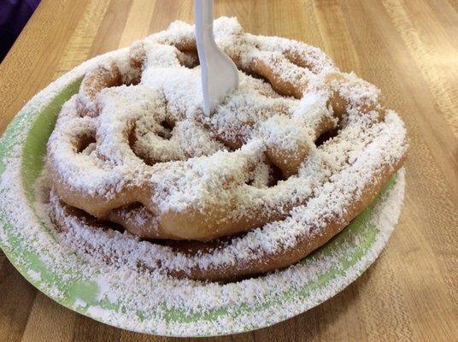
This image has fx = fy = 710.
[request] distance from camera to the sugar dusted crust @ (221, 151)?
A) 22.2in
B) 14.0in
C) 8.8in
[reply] B)
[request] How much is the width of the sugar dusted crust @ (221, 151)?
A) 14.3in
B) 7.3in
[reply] B)
